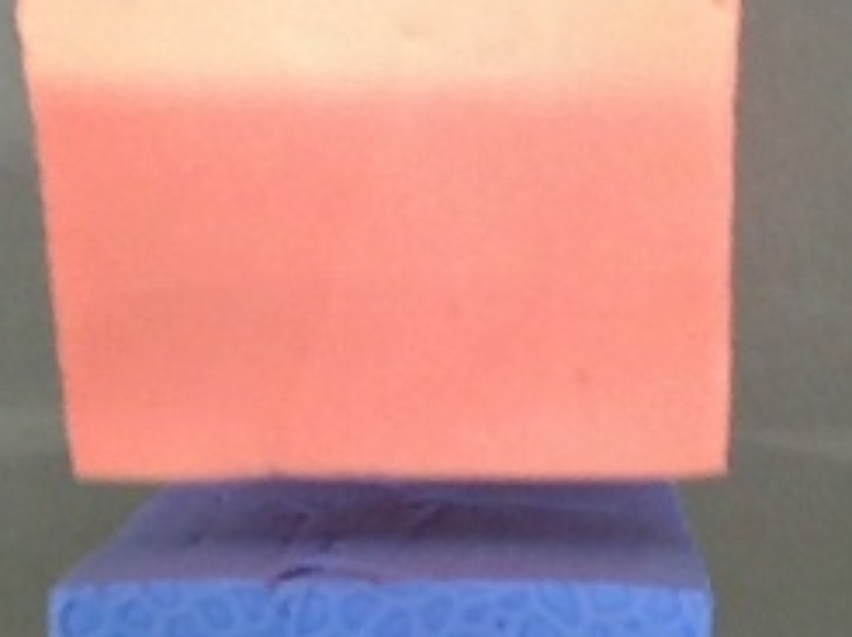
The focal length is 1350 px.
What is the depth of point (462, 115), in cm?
11.0
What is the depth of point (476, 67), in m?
0.11
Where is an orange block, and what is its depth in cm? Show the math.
Location: (382, 74)
Edges: (38, 135), (730, 131)
Apparent size = sqrt((730 - 38)^2 + (135 - 131)^2) = 692 px
Real size: about 5.7 cm
Depth = focal length * real size / apparent size = 1350 * 5.7 / 692 = 11.1 cm
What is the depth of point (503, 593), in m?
0.12
